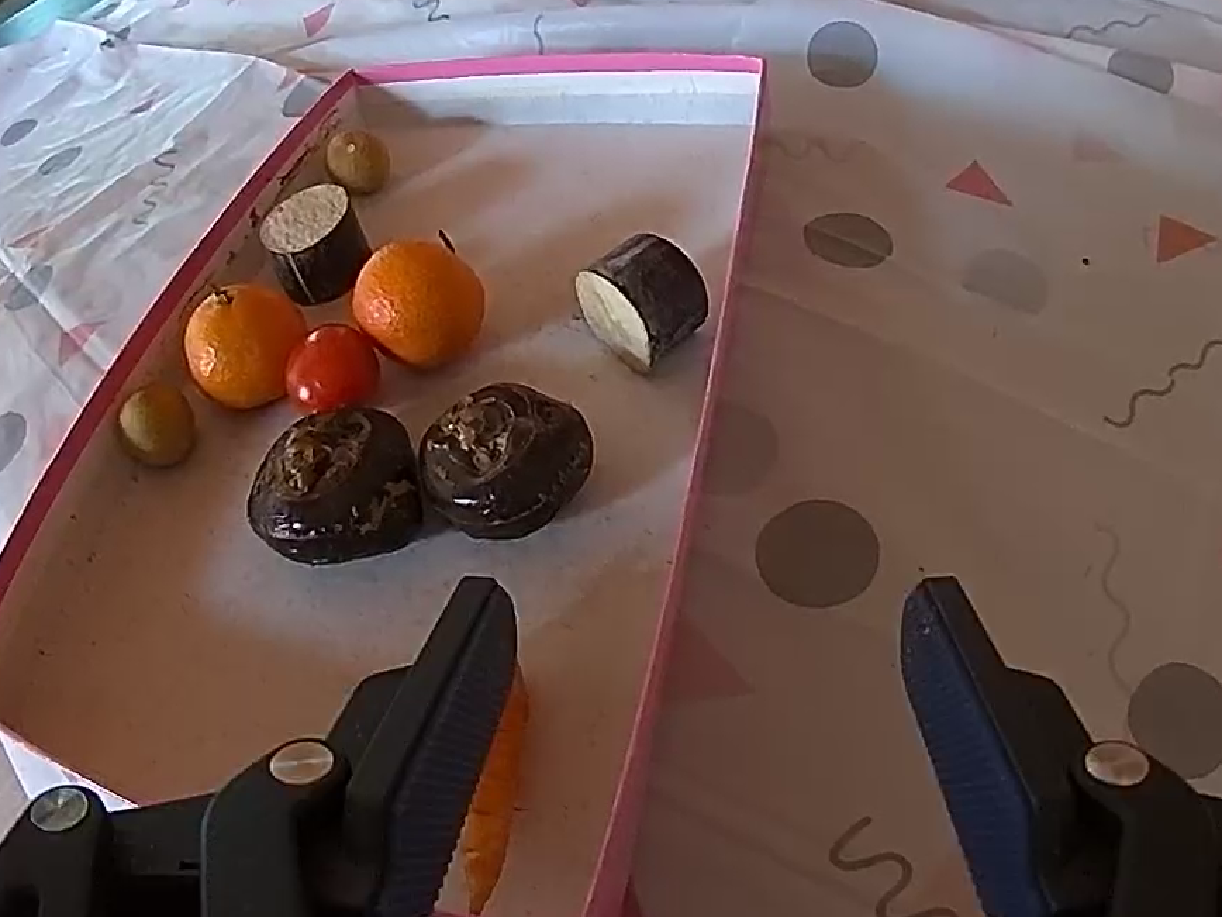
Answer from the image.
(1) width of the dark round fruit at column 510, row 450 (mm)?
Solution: 42
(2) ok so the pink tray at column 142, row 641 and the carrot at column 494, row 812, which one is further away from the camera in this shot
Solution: pink tray
